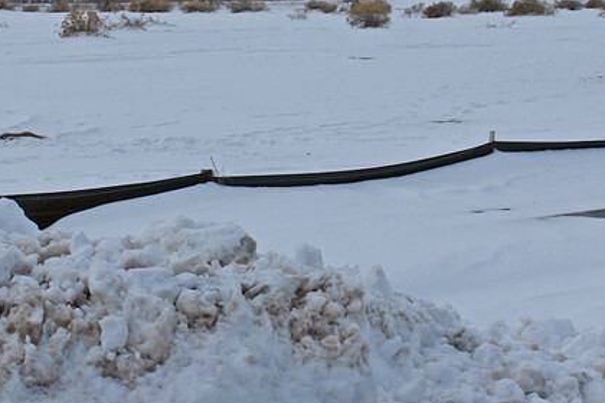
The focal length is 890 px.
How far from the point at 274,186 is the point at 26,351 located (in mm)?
4805

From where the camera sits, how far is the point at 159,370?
12.1 feet

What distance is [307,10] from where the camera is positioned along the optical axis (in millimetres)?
31985

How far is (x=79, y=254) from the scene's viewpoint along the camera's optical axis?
420 centimetres

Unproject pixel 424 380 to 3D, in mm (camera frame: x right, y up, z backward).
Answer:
(520, -765, -3868)

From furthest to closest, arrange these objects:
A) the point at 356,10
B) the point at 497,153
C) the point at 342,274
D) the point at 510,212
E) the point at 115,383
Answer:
the point at 356,10 > the point at 497,153 > the point at 510,212 > the point at 342,274 > the point at 115,383

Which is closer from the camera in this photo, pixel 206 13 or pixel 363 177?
pixel 363 177

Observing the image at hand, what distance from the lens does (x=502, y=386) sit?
3828 millimetres

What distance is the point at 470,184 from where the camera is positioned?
897 cm

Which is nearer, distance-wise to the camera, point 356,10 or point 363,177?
point 363,177

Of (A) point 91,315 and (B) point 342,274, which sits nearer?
(A) point 91,315

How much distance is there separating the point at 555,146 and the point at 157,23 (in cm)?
1817

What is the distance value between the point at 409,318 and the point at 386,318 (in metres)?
0.19

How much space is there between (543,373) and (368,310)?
0.82 meters

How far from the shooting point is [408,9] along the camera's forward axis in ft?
109

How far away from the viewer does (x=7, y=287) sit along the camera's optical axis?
12.9 ft

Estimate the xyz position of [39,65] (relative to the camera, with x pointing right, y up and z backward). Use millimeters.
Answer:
(-5148, 2669, -17188)

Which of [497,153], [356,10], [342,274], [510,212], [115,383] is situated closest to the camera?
[115,383]

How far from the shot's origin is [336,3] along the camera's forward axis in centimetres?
3587

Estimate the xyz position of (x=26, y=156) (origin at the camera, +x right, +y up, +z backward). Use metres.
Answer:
(-3.20, 0.53, -10.22)

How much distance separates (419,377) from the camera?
12.7 ft

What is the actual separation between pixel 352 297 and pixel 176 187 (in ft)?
13.8

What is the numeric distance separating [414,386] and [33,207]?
4.26m
